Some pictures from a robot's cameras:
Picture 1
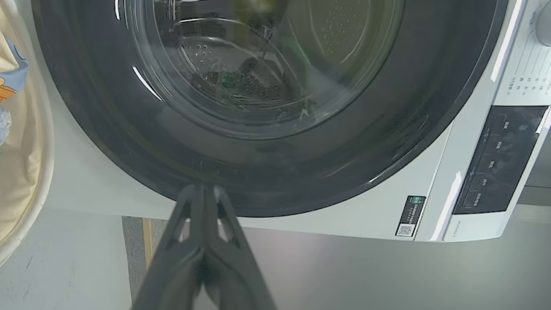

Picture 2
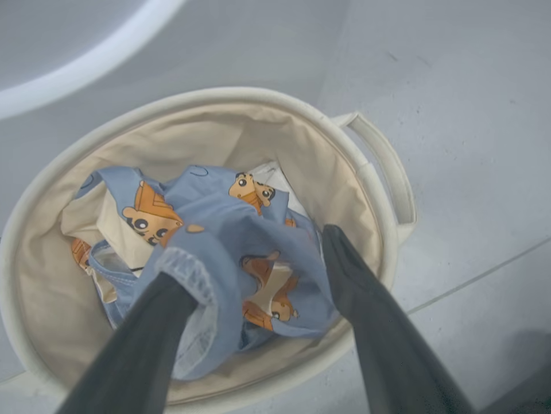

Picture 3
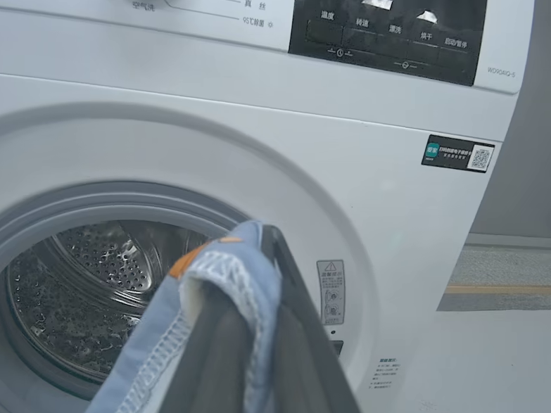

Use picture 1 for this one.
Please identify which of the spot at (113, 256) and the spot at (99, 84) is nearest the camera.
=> the spot at (99, 84)
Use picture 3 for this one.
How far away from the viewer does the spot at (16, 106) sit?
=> roughly 0.20 meters
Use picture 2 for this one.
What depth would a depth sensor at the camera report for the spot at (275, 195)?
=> roughly 0.31 meters
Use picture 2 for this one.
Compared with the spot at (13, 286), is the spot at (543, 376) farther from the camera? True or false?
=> true
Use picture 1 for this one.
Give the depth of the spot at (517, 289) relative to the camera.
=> roughly 1.60 meters
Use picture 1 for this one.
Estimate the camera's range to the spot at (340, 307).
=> roughly 1.71 meters
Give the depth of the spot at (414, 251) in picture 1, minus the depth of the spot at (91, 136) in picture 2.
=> 1.30 meters
